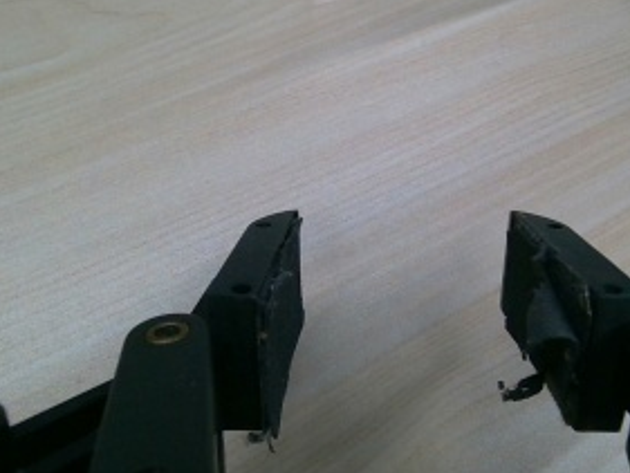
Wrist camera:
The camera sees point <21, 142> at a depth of 14.2 centimetres.
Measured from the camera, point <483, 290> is 12.5 centimetres away.
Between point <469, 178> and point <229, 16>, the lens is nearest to point <469, 178>.
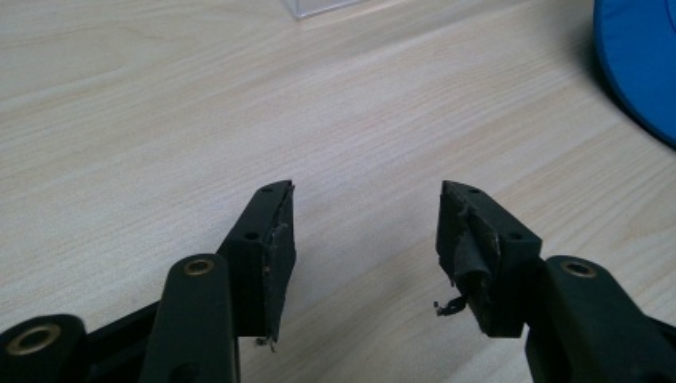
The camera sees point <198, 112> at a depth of 14.1 centimetres.
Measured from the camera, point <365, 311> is 11.2 centimetres away.
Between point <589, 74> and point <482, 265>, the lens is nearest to point <482, 265>.
